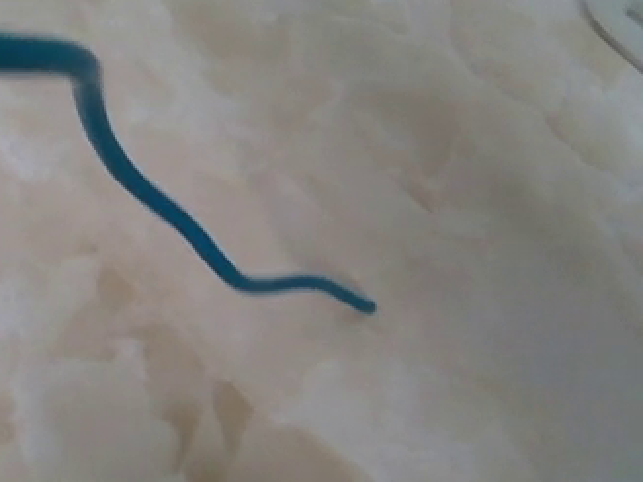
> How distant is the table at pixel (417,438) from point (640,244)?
0.076 metres
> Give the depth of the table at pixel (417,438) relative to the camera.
0.163 metres
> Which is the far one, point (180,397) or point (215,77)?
point (215,77)
